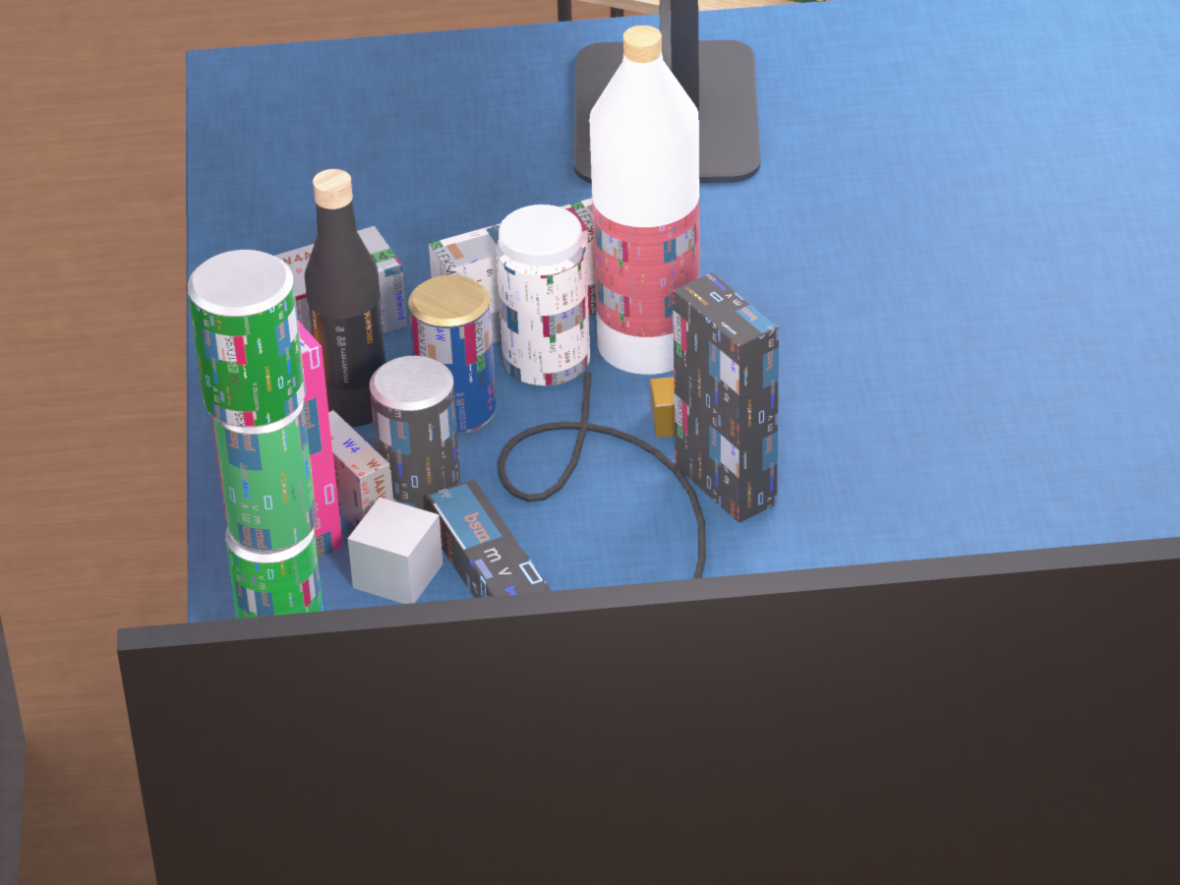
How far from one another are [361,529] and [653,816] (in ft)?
1.440

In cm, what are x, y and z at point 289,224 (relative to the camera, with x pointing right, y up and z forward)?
(-27.0, 19.5, 292.3)

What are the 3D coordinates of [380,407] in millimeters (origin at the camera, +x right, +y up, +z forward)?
(-164, 27, 2550)

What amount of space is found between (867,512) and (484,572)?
0.322m

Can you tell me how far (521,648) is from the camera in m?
2.087

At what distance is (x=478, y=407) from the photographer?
2.681m

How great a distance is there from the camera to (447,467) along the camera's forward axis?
2.593 meters

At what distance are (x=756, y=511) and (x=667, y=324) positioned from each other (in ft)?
0.659

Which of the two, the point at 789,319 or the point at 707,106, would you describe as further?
the point at 707,106

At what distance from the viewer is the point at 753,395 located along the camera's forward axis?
99.45 inches

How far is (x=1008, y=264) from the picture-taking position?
2849 mm

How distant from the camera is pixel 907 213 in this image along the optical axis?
2.909 meters

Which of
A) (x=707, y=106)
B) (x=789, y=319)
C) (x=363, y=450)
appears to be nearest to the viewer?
(x=363, y=450)

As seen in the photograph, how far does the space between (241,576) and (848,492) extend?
51.2 cm

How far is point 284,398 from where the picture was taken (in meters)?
2.322

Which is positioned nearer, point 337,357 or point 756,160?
point 337,357

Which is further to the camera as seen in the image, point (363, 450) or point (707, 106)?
point (707, 106)

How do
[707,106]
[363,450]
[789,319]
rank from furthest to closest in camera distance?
[707,106]
[789,319]
[363,450]

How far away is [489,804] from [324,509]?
17.65 inches

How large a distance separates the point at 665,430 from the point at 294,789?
635 mm

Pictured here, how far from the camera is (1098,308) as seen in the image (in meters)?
2.799

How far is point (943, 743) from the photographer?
7.159 ft

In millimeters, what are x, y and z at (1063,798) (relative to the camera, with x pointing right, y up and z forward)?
(324, -244, 2229)
